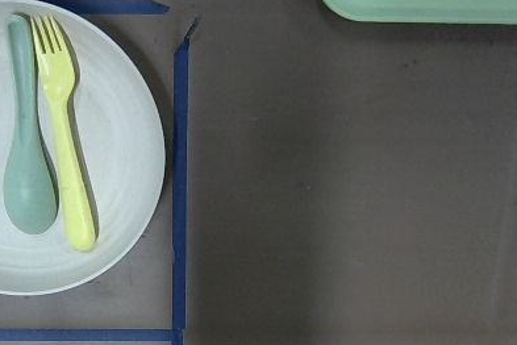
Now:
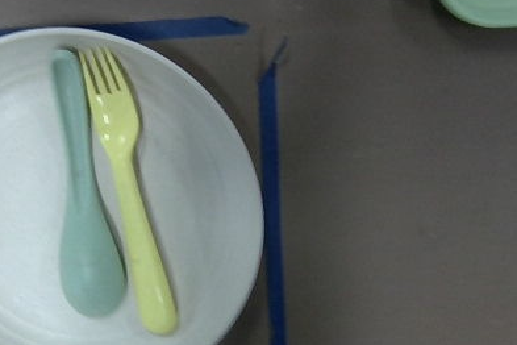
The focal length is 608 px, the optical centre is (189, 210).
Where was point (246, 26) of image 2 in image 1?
[167, 8]
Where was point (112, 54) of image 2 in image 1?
[56, 21]
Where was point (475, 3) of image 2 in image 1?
[344, 2]
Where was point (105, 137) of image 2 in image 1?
[45, 87]
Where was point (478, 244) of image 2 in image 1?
[343, 198]
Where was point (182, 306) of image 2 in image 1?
[102, 230]
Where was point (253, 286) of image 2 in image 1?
[160, 218]
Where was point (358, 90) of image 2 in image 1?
[250, 65]
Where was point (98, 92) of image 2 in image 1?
[43, 51]
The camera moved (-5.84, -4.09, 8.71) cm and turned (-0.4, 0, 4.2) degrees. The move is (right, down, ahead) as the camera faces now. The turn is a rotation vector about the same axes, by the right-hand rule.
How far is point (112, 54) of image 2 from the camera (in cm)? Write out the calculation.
Same point in image 1: (56, 21)
Lens distortion: small
Corrected for the turn = (56, 21) rotated by (0.4, 0, -4.2) degrees = (42, 27)
Shift in x = 42 - 112 = -70 px
Pixels from centre = 42 - 189 = -147 px
Depth = (focal length * move right - pixels from centre * move ahead) / shift = (608 * (-5.84) - (-147) * 8.71) / (-70) = (-3550.72 - (-1280.37)) / (-70) = -2270.35 / (-70) = 32.4 cm
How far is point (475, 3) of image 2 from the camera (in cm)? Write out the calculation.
Same point in image 1: (344, 2)
Lens distortion: small
Corrected for the turn = (344, 2) rotated by (0.4, 0, -4.2) degrees = (329, -14)
Shift in x = 329 - 475 = -146 px
Pixels from centre = 329 - 189 = 140 px
Depth = (focal length * move right - pixels from centre * move ahead) / shift = (608 * (-5.84) - 140 * 8.71) / (-146) = (-3550.72 - 1219.4) / (-146) = -4770.12 / (-146) = 32.7 cm
